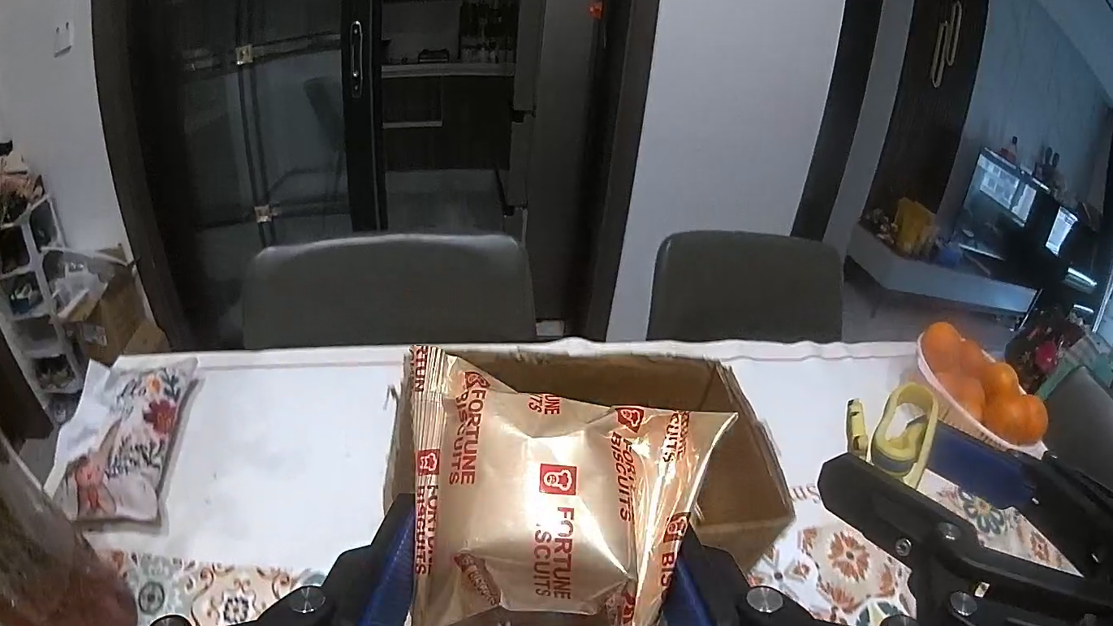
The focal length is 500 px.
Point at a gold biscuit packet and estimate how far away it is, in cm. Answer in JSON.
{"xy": [546, 502], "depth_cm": 8.9}
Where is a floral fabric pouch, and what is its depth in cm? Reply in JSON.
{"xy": [114, 477], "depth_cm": 33.6}
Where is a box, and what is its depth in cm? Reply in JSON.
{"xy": [744, 502], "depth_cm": 31.8}
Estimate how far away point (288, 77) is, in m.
1.068
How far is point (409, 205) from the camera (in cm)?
275.8
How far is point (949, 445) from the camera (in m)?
0.132
